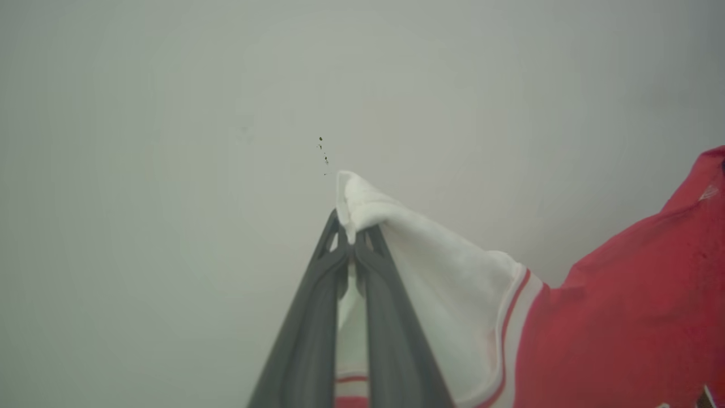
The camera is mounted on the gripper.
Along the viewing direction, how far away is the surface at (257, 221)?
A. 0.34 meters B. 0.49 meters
A

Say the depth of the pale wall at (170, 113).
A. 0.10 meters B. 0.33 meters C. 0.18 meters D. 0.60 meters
B

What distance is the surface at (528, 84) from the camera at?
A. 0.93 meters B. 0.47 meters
B

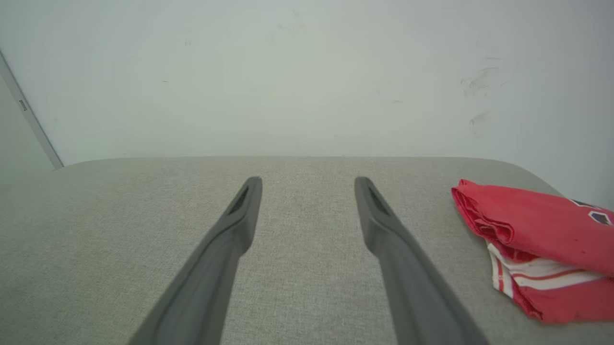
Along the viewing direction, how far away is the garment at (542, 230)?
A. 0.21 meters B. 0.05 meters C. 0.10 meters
A

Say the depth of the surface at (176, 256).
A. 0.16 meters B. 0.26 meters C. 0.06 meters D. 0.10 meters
B

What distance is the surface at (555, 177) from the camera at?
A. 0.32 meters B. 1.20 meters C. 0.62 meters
C

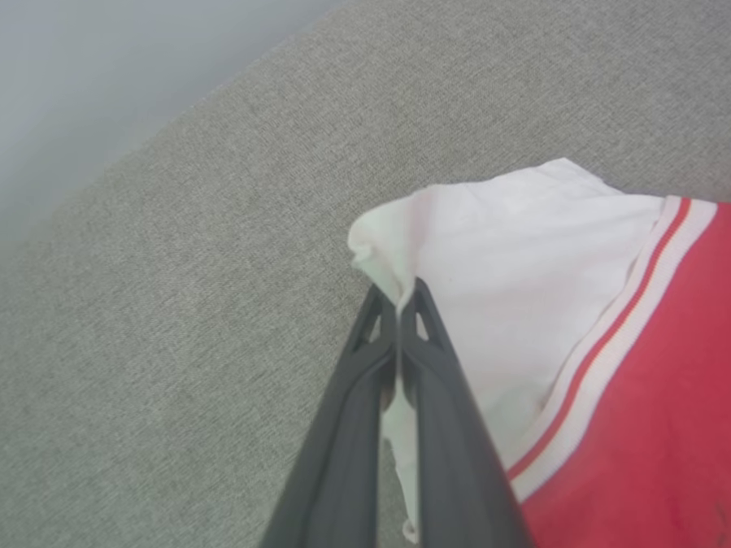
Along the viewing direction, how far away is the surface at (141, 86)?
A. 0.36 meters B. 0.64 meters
A

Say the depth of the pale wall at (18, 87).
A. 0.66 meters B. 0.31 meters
B

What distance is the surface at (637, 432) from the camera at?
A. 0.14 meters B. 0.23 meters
A

